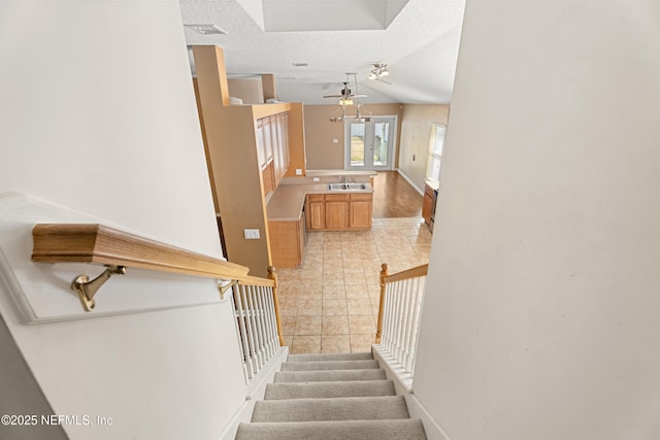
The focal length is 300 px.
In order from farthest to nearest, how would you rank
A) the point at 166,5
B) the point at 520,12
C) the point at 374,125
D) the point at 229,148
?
the point at 374,125 > the point at 229,148 > the point at 166,5 > the point at 520,12

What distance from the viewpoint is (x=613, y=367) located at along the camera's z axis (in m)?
0.53

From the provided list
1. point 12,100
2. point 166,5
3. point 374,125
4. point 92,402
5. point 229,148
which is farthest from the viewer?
point 374,125

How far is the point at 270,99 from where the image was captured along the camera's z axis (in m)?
4.73

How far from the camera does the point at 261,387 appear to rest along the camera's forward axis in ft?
5.97

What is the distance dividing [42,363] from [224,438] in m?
0.99

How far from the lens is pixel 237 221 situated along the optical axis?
3.54 m

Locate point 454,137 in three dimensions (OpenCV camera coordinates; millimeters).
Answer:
(424, -282, 1009)

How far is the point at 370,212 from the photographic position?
6.14m

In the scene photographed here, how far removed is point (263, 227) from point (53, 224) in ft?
10.2

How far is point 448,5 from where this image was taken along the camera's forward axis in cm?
166

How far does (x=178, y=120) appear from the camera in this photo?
3.11 ft

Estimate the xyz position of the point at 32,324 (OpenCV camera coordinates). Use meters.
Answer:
(-0.47, 0.16, 0.47)

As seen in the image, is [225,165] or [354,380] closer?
[354,380]

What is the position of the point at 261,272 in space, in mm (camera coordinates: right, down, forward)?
(-897, 688, 3865)

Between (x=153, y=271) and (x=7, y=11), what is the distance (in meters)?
0.56

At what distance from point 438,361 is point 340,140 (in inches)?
383

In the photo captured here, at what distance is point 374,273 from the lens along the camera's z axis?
4762 mm

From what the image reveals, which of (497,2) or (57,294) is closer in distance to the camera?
(57,294)

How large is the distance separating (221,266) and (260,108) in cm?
271

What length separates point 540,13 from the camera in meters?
0.63

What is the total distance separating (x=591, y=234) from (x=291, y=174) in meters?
5.79

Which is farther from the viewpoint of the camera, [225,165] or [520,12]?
[225,165]
